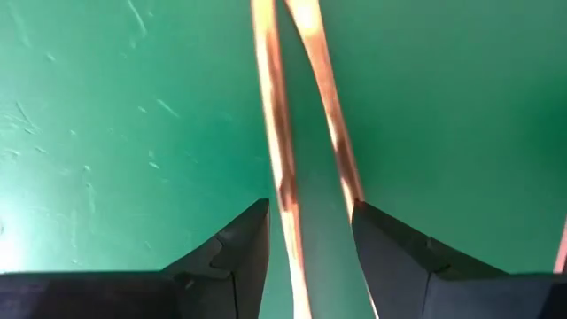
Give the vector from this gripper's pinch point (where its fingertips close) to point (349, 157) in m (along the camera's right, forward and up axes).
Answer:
(0.012, -0.007, 0.021)

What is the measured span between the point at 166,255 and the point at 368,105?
9.9 centimetres

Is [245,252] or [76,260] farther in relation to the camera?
[76,260]

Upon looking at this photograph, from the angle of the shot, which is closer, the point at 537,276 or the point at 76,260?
the point at 537,276

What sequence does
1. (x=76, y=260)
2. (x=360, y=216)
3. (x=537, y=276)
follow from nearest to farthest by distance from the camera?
(x=537, y=276)
(x=360, y=216)
(x=76, y=260)

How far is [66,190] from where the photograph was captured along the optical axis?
11.0cm

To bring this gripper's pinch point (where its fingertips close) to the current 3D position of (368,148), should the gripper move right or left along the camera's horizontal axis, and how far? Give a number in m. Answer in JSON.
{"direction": "right", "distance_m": 0.019}

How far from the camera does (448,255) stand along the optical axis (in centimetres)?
6.4

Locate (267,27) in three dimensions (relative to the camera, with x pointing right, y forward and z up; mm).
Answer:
(-6, 90, 42)

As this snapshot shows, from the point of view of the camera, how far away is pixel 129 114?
0.329 feet

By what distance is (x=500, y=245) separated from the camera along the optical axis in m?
0.11

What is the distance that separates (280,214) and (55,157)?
87 mm

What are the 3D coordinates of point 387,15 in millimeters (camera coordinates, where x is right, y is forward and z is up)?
(31, 88, 45)

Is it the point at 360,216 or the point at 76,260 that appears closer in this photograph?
the point at 360,216

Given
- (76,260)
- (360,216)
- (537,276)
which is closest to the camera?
(537,276)

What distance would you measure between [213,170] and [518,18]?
0.11m

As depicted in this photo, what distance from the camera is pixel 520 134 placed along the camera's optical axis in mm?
97

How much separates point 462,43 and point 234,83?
7.4cm

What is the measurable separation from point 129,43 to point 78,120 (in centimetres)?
3.4

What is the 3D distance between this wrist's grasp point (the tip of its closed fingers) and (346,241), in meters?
0.02

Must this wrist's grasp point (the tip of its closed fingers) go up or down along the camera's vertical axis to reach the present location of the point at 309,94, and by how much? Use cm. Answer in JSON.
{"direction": "up", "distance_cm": 4.2}

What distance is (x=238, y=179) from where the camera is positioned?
0.349 feet

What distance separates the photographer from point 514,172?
3.98 inches

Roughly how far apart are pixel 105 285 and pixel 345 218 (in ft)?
0.29

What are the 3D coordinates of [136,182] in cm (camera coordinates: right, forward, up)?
(-5.7, 10.8, -0.8)

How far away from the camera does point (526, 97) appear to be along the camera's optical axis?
0.307ft

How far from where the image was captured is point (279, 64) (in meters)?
0.09
